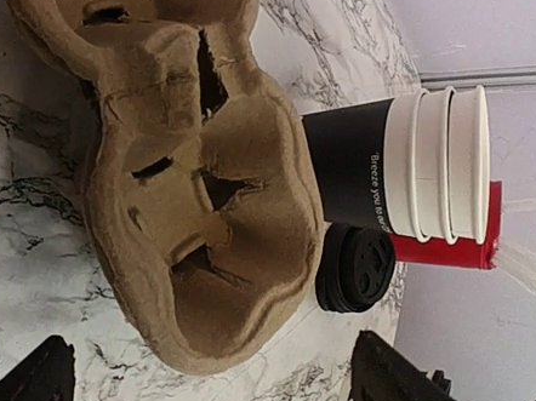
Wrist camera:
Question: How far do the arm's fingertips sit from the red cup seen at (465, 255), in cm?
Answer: approximately 42.4 cm

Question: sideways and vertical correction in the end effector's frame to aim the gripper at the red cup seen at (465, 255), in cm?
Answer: right by 29.1 cm, down by 19.0 cm

